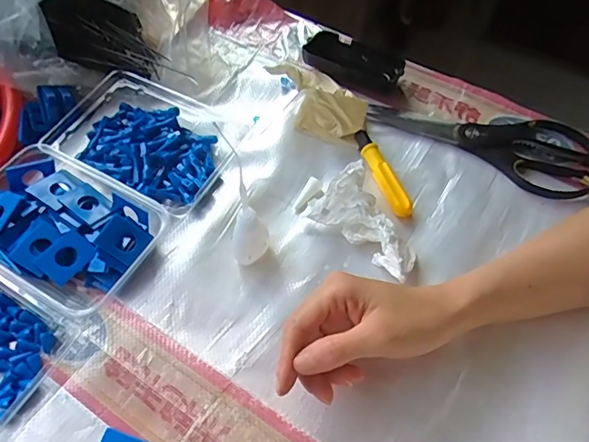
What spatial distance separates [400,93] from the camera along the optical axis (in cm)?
52.7

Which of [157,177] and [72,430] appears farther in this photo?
[157,177]

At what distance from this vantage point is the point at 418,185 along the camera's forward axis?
458mm

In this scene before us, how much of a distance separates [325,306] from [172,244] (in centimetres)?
17.4

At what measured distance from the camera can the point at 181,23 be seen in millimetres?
533

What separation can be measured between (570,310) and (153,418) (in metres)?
0.325

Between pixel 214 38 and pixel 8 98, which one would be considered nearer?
pixel 8 98

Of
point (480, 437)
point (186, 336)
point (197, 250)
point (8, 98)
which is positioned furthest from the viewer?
point (8, 98)

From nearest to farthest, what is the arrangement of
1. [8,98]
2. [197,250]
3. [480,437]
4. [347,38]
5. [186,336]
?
[480,437] → [186,336] → [197,250] → [8,98] → [347,38]

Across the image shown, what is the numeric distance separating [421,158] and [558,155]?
0.137 m

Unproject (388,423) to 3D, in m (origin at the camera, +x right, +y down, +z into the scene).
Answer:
(0.068, 0.147, 0.343)

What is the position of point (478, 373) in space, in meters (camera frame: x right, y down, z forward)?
(0.139, 0.115, 0.357)

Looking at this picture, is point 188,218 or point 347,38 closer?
point 188,218

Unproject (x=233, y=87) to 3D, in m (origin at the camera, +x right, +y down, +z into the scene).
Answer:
(-0.069, -0.151, 0.533)

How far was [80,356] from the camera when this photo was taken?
0.370m

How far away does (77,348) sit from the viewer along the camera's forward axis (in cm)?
37.3

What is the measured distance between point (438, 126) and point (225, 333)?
30.0 centimetres

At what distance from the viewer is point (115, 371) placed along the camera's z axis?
0.361 metres

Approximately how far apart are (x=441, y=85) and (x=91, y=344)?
0.441 metres

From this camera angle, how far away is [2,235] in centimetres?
40.6

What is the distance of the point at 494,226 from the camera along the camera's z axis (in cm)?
43.4

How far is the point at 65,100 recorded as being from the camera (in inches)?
19.07

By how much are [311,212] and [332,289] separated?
11.3cm
